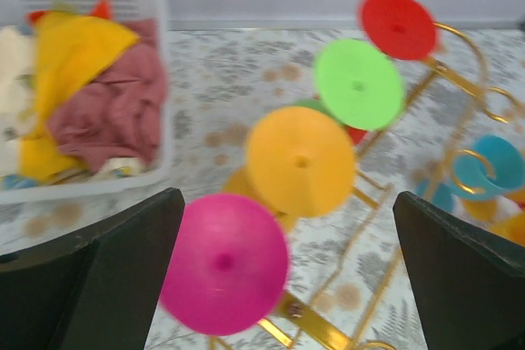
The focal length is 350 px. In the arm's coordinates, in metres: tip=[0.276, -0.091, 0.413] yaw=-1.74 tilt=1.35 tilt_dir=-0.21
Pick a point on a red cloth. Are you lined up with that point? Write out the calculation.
Red cloth: at (110, 120)
Where the gripper would land if it went straight down: (264, 233)
Error right in the picture ≈ -0.183 m
Error up in the picture ≈ 0.198 m
Picture right, in the arm's axes = (cos(yaw), sin(yaw)) = (cos(-1.74), sin(-1.74)) = (-0.168, -0.986)
Picture up, in the arm's axes = (-sin(yaw), cos(yaw)) = (0.986, -0.168)
Move = error right × picture right + error up × picture up = -0.183 × (-0.168, -0.986) + 0.198 × (0.986, -0.168) = (0.226, 0.147) m
Target = tip + move = (0.276, -0.091) + (0.226, 0.147) = (0.502, 0.056) m
Length of the move = √(0.226² + 0.147²) = 0.270 m
Lined up (within 0.02 m)? 0.270 ≥ 0.02, so no
